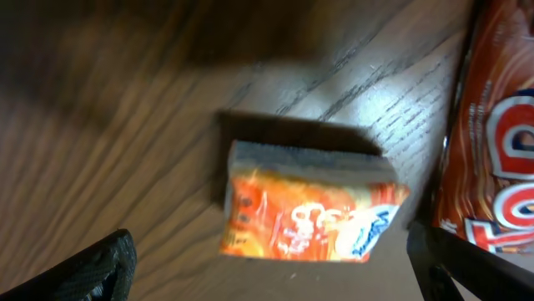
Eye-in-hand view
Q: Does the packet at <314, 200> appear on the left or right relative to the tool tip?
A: right
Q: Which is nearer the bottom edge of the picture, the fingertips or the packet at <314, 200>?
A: the fingertips
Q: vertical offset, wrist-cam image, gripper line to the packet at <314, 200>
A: 0.9 cm up
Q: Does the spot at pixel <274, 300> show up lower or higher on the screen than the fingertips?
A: lower
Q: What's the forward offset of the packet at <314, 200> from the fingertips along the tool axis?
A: approximately 1.6 cm
